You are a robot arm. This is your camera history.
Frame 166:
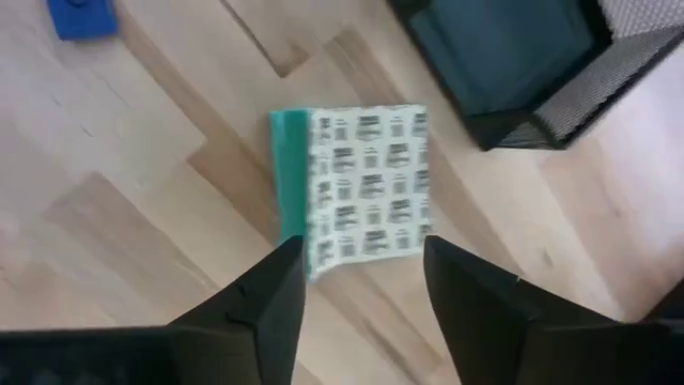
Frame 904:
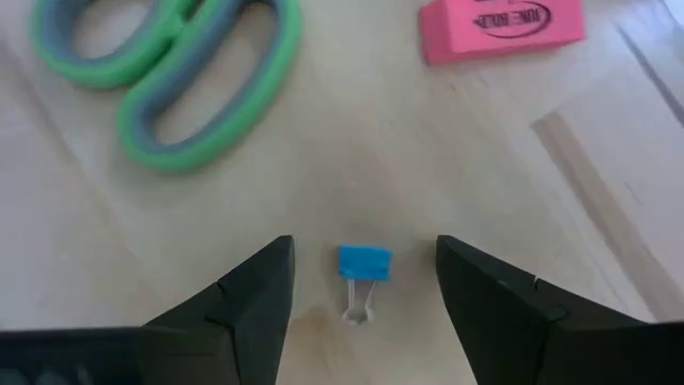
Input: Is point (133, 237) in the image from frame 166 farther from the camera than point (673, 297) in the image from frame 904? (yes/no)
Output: Yes.
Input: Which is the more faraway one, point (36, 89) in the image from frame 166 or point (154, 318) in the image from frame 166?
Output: Point (154, 318) in the image from frame 166.
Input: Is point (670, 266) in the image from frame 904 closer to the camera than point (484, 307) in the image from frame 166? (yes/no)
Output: No.
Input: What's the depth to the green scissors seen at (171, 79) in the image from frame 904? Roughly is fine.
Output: 11 centimeters.
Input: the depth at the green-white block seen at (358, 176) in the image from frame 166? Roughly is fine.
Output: 18 centimeters.
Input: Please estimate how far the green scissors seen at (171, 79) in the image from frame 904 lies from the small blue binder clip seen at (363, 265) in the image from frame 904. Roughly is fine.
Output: 8 centimeters.
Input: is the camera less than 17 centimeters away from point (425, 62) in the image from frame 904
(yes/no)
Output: Yes.
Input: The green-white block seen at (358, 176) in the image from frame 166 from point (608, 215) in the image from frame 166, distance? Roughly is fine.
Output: 17 centimeters.
